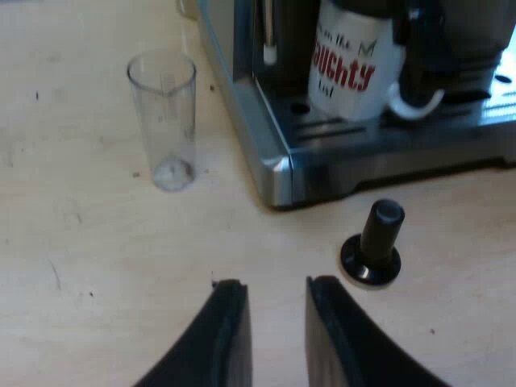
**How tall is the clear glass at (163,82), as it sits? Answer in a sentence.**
In this pose, the height of the clear glass at (163,82) is 4.5 inches.

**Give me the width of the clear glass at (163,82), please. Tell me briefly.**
Measured across, the clear glass at (163,82) comes to 1.7 inches.

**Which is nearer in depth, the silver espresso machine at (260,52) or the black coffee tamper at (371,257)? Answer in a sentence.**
Comparing the silver espresso machine at (260,52) with the black coffee tamper at (371,257), the nearer to the camera is the black coffee tamper.

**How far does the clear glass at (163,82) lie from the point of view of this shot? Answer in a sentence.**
Judging by eye, the clear glass at (163,82) is 15.8 inches from the camera.

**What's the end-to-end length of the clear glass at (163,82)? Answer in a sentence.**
In the real world, the longest dimension of the clear glass at (163,82) is about 4.8 inches.

